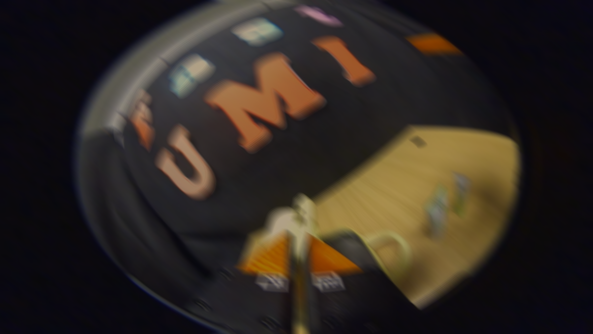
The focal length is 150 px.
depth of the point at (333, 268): 72 millimeters
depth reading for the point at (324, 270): 71 millimeters
